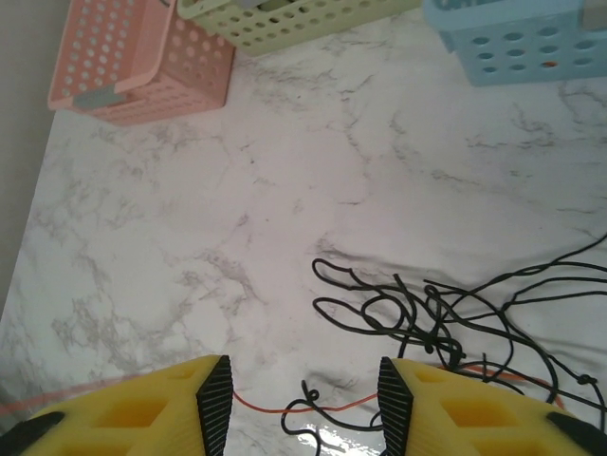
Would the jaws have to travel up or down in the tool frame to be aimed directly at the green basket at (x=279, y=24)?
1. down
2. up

2.

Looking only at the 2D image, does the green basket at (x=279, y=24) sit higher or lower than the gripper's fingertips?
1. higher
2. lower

1.

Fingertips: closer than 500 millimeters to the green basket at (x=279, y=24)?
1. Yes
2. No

1.

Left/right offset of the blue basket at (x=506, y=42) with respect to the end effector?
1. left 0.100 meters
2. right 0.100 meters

2.

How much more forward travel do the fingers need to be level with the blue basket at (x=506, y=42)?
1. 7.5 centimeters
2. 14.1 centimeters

2.

